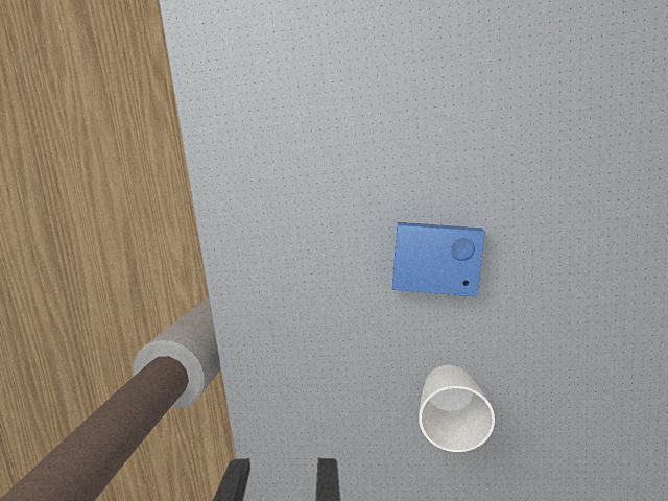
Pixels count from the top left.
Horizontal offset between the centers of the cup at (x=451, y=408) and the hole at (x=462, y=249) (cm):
16.4
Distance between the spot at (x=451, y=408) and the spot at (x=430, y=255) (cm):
18.3
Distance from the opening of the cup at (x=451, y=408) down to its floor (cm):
5.7
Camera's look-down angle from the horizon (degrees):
75
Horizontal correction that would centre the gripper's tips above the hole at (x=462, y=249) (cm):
10.2
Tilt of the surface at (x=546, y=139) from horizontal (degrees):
0
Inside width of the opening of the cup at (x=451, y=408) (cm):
6.8
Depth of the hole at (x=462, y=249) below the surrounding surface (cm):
0.8
